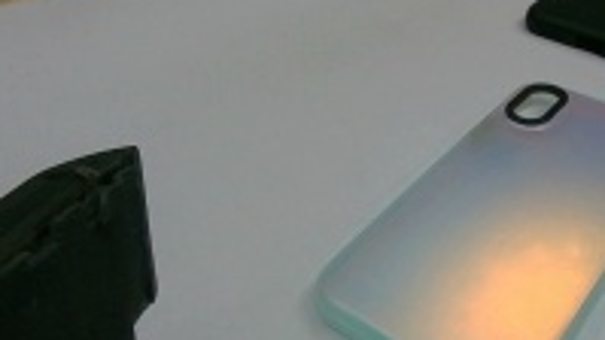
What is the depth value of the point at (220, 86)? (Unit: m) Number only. 0.311
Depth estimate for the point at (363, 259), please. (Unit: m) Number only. 0.219
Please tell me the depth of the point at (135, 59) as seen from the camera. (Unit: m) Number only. 0.337
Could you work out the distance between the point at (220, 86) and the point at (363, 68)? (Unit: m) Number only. 0.066
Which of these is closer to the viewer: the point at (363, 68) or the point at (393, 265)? point at (393, 265)
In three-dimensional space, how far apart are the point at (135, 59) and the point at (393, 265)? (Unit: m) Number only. 0.185
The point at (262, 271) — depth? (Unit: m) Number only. 0.224
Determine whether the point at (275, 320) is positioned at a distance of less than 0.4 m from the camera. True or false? True.
